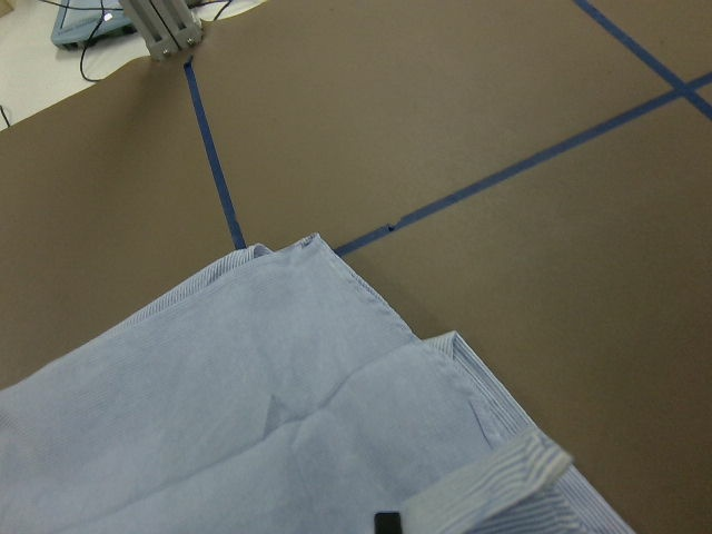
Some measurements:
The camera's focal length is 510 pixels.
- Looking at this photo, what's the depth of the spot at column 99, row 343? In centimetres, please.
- Estimated at 43.8cm.
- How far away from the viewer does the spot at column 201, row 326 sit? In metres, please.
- I'd estimate 0.417m.
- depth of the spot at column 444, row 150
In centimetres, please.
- The camera is 45.4cm from the spot at column 444, row 150.
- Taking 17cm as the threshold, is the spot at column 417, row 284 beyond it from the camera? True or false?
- true
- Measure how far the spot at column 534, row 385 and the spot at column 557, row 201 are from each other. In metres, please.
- About 0.148m.
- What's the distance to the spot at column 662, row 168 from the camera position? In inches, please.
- Roughly 15.4in from the viewpoint.
